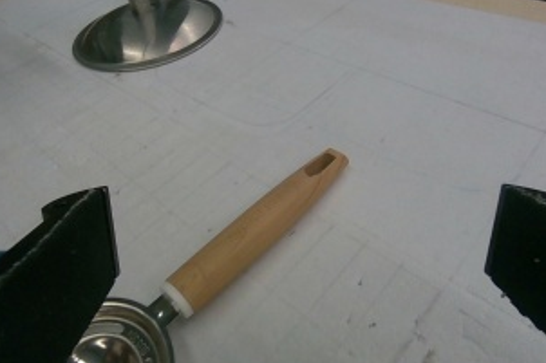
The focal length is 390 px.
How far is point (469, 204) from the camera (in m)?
0.195
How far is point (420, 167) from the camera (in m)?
0.217
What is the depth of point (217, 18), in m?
0.376
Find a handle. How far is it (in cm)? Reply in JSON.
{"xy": [235, 248], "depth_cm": 18.1}
